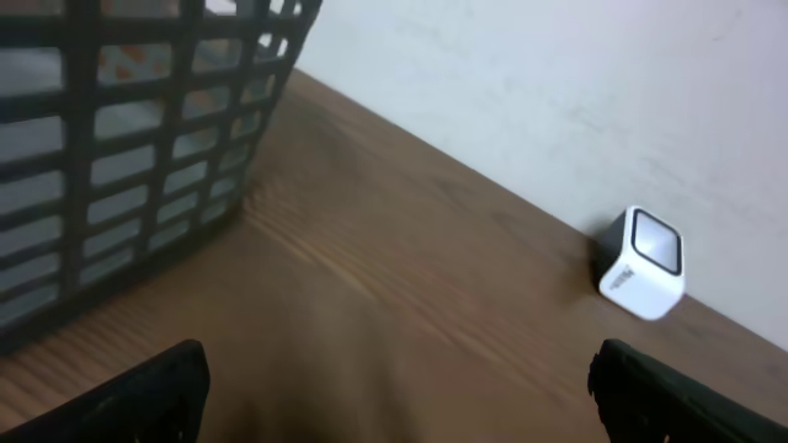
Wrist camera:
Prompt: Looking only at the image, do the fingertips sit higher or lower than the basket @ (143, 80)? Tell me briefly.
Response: The fingertips are lower in the image.

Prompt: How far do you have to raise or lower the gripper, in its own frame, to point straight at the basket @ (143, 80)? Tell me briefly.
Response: It's 5.6 cm up in the gripper's frame.

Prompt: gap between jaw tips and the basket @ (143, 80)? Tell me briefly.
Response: Around 12.6 cm, I'd say.

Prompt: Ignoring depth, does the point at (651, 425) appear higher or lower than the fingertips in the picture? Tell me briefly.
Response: In the picture, the point at (651, 425) appears lower than the fingertips.

